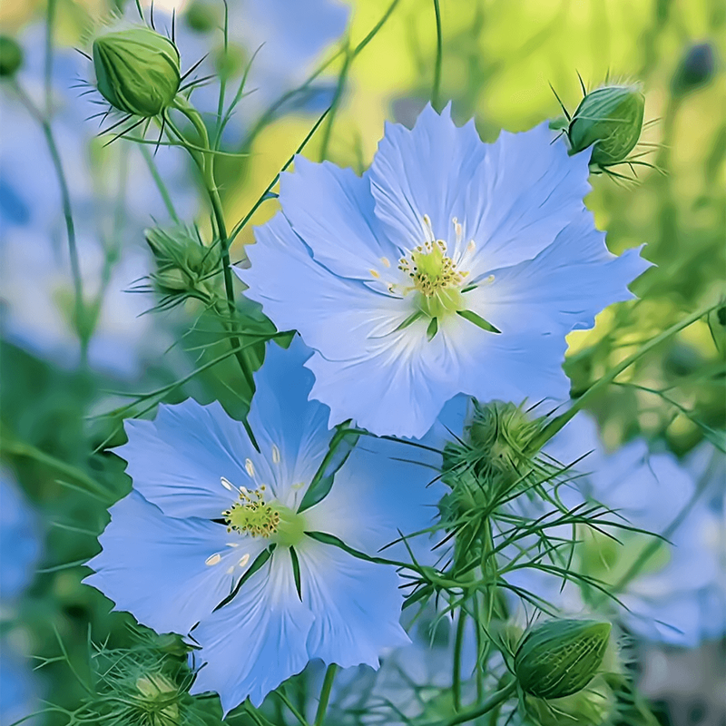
The z-distance from the camera to the pale blue petal at (560, 283) is 6.5 in.
The camera is separated from the blue flower at (435, 269) by 6.8 in.
The camera depth at the green stem at (221, 235) is 6.5 in.
Seen from the camera, point (391, 220) lies at a depth of 6.9 in.
